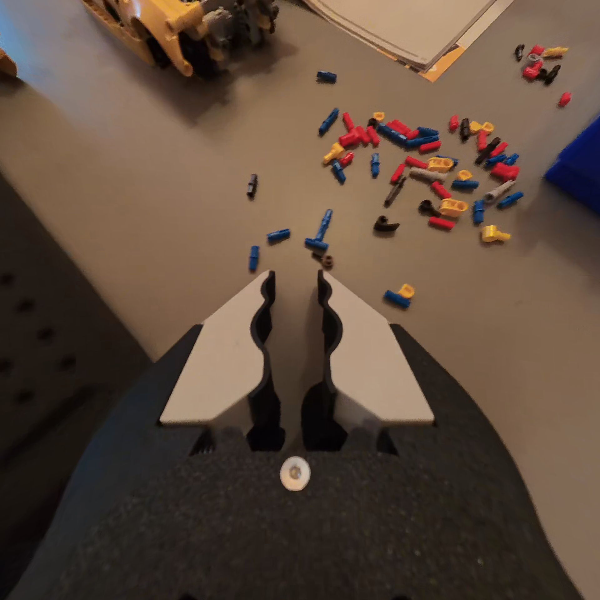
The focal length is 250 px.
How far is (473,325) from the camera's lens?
155 millimetres

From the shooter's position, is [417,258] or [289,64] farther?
[289,64]

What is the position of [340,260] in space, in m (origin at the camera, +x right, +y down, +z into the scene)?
(0.027, -0.026, 0.166)

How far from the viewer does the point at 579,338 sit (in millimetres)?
152

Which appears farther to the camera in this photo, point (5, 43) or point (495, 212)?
point (5, 43)

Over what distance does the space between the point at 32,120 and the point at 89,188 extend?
84 millimetres

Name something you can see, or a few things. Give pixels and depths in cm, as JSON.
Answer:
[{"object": "blue T-shaped pin", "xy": [317, 244], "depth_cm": 16.3}]

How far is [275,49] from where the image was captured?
0.21 meters

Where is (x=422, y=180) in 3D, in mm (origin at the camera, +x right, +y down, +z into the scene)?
(88, -86, 181)

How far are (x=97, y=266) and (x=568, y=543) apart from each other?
1.007 feet

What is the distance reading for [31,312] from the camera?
0.453 feet

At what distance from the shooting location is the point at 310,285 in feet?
0.53

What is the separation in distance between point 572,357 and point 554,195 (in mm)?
112

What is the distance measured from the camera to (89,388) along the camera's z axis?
0.13 meters

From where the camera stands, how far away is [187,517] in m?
0.04

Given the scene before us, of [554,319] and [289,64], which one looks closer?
[554,319]

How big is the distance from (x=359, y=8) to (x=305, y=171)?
17.5 centimetres

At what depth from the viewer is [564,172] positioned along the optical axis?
167mm
